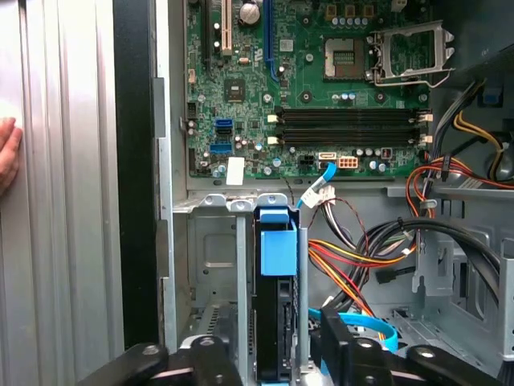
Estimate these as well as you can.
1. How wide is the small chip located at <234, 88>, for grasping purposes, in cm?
~2.1 centimetres
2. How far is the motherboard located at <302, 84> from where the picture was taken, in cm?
~31.8 centimetres
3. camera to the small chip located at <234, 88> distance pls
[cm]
~31.6 centimetres
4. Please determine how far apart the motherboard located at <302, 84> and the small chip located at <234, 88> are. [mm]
~68 millimetres
